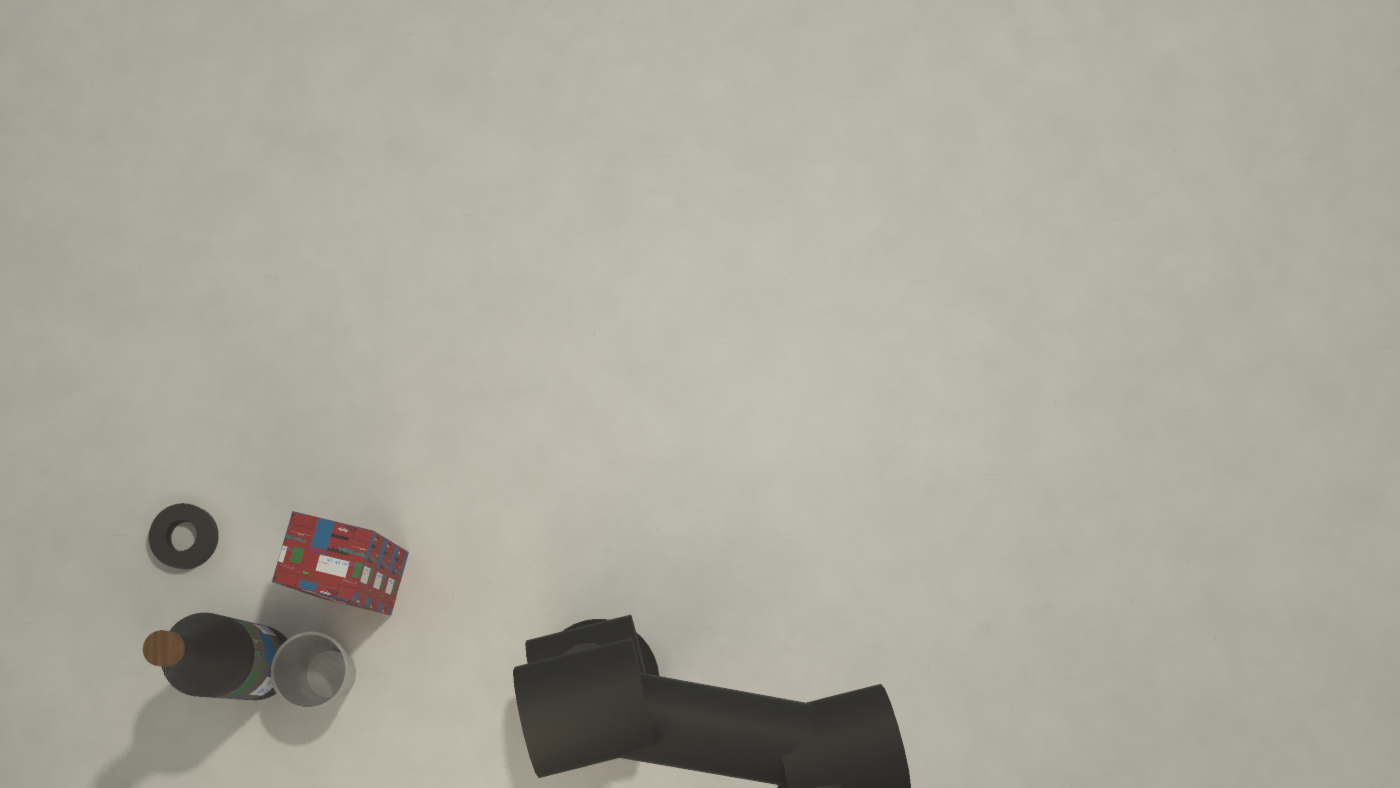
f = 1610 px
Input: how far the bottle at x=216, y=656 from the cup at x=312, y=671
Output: Approx. 0.22 m.
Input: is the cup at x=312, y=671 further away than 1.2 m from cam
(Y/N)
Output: Y.
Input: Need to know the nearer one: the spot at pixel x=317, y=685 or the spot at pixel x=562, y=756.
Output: The spot at pixel x=562, y=756.
